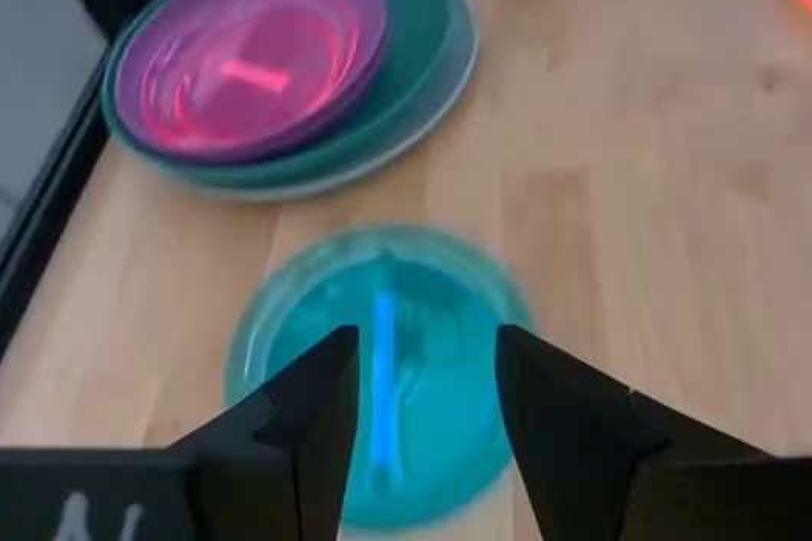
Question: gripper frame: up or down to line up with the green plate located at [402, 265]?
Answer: To aim directly at the green plate located at [402, 265], the end effector must shift, in its own frame, down.

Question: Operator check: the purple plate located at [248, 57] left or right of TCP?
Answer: Relative to the end effector, the purple plate located at [248, 57] falls on the left.

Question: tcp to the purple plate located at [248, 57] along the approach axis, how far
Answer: In the pointing direction, the distance still to close between the jaws and the purple plate located at [248, 57] is 28.7 centimeters.

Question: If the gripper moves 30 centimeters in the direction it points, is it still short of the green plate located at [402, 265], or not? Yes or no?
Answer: no

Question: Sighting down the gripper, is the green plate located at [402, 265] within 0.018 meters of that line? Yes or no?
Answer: no

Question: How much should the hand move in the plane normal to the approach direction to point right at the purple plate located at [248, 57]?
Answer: To center the purple plate located at [248, 57] on the tool axis, the gripper moves 10.8 centimeters to the left and 7.6 centimeters up.

